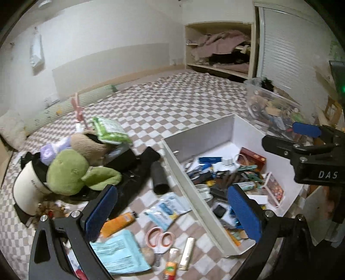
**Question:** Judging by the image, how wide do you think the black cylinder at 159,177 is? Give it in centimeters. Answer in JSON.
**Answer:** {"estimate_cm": 4.2}

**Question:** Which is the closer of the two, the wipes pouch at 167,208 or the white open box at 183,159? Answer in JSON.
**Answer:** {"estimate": "wipes pouch"}

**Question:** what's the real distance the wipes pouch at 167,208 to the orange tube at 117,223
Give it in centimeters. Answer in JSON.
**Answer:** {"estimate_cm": 13.1}

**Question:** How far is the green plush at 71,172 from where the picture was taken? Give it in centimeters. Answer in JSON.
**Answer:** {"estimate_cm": 28.9}

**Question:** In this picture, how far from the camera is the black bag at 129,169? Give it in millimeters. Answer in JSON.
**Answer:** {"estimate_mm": 373}

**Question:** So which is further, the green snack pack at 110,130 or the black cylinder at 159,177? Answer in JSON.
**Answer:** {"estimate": "green snack pack"}

